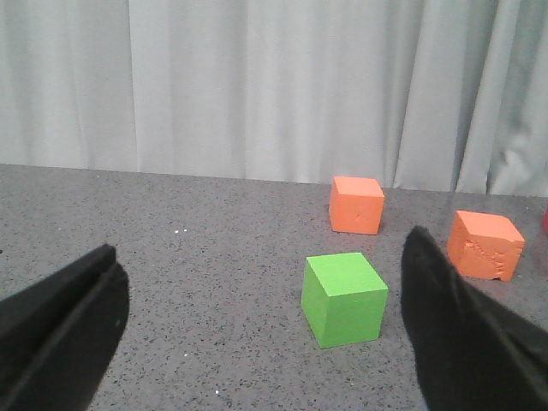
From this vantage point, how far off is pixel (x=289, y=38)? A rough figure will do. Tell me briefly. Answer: Close to 640 mm.
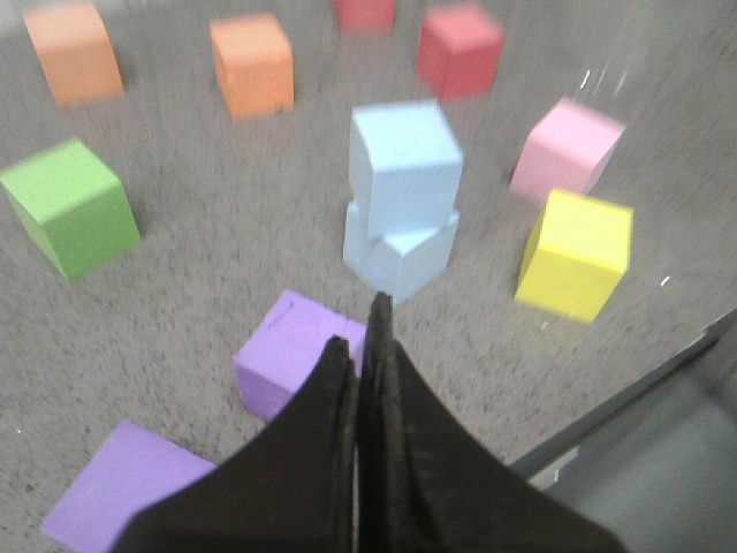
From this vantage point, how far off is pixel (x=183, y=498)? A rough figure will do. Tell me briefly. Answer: Close to 62 mm.
